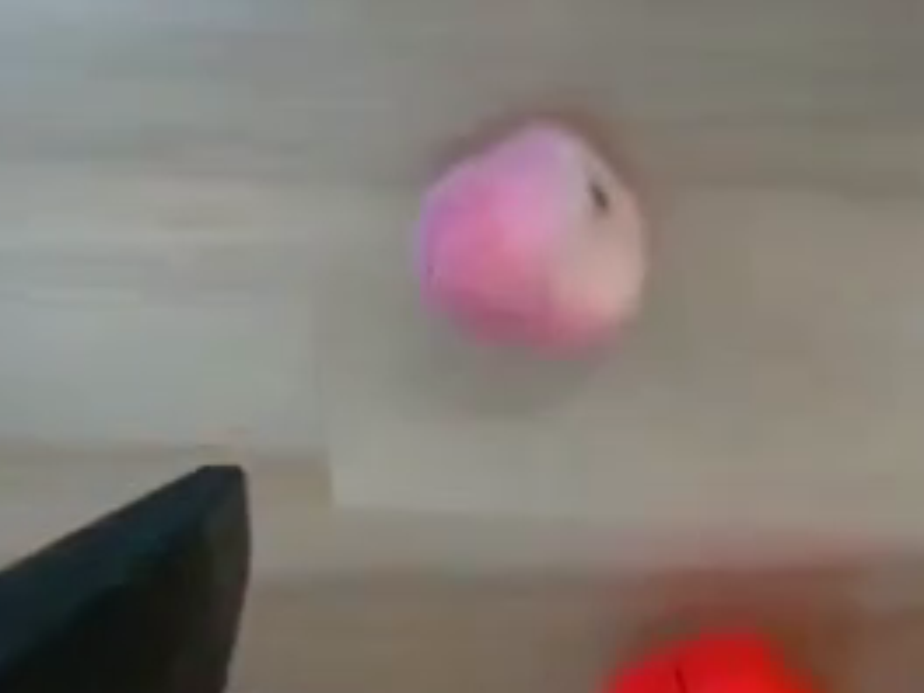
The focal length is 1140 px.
how wide the pink fruit at (526, 232) is?
a. 0.6 inches
b. 0.3 inches
c. 1.3 inches
Answer:
c. 1.3 inches
